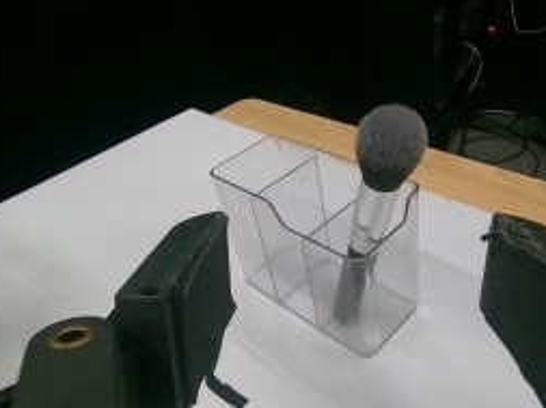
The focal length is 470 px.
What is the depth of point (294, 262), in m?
0.292
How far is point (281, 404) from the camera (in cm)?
28.4
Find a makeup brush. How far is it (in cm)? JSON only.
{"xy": [393, 137], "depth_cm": 19.9}
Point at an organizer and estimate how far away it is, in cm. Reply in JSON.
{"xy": [285, 184], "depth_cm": 30.5}
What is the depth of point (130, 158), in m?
0.553
